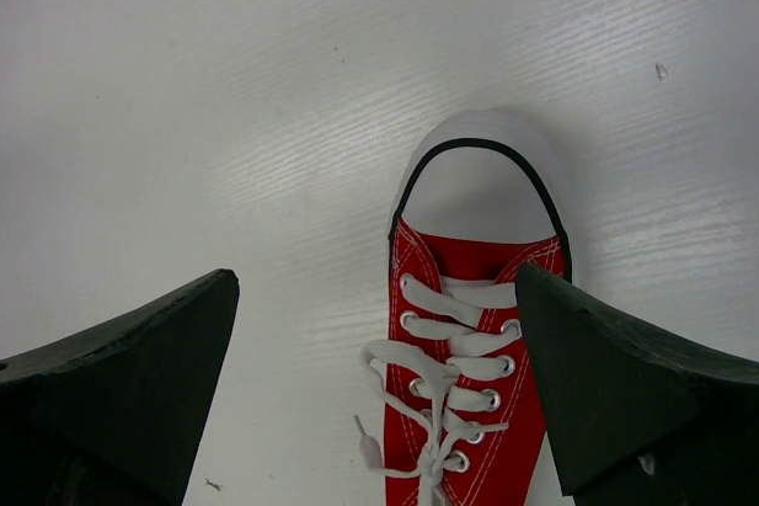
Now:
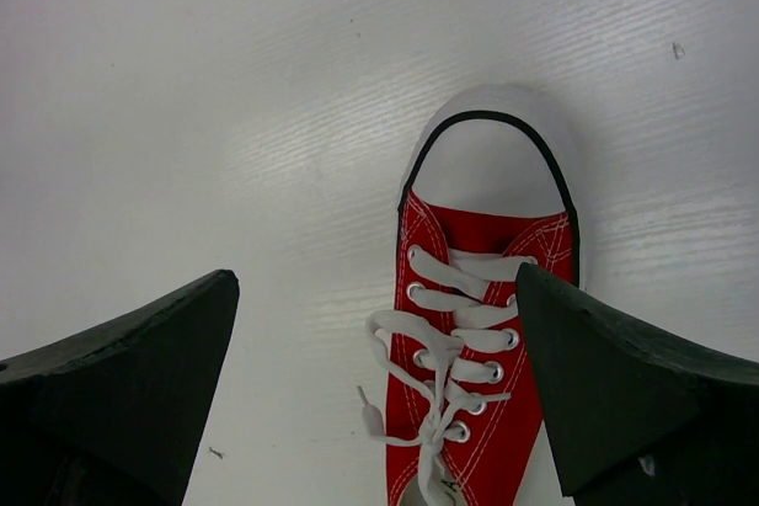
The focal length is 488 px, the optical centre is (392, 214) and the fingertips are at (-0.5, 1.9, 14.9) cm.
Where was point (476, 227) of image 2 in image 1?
[468, 254]
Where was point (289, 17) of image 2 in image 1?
[274, 46]
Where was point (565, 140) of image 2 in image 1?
[553, 165]
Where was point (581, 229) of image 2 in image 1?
[572, 253]
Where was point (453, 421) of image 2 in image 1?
[452, 451]
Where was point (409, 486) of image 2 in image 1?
out of view
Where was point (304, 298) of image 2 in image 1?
[297, 326]
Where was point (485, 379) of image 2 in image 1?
[482, 408]
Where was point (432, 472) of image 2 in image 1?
[432, 502]
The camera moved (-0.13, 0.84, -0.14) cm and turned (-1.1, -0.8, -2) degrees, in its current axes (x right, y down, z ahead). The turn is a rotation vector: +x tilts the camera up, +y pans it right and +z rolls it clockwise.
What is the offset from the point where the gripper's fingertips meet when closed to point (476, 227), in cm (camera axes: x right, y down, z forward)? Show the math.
In image 1: (468, 254)
Lens distortion: small
Without the rotation = (468, 254) rotated by (1.1, 0.8, 2) degrees = (474, 247)
Parallax in y = 247 - 227 = 20 px
Pixels from centre = 247 - 214 = 33 px
Depth = (focal length · move down - pixels from centre · move ahead) / parallax = (488 · 0.84 - 33 · (-0.14)) / 20 = (409.92 - (-4.62)) / 20 = 414.54 / 20 = 20.7 cm
Right of the camera = (x - centre x) · depth / focal length = (476 - 392) · 20.7 / 488 = 3.6 cm
Down from the camera = (y - centre y) · depth / focal length = (227 - 214) · 20.7 / 488 = 0.6 cm
Offset = (right, down, depth) - fingertips = (3.6, 0.6, 20.7) - (-0.5, 1.9, 14.9) = (4.1, -1.3, 5.8) cm
Would closing now pinch that exact spot? no
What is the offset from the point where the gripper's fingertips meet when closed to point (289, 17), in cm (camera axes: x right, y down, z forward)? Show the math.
In image 1: (274, 46)
Lens distortion: small
Without the rotation = (274, 46) rotated by (1.1, 0.8, 2) degrees = (287, 32)
Parallax in y = 32 - 17 = 15 px
Pixels from centre = 32 - 214 = -182 px
Depth = (focal length · move down - pixels from centre · move ahead) / parallax = (488 · 0.84 - (-182) · (-0.14)) / 15 = (409.92 - 25.48) / 15 = 384.44 / 15 = 25.6 cm
Right of the camera = (x - centre x) · depth / focal length = (289 - 392) · 25.6 / 488 = -5.4 cm
Down from the camera = (y - centre y) · depth / focal length = (17 - 214) · 25.6 / 488 = -10.3 cm
Offset = (right, down, depth) - fingertips = (-5.4, -10.3, 25.6) - (-0.5, 1.9, 14.9) = (-4.9, -12.2, 10.7) cm
Would closing now pinch that exact spot? no
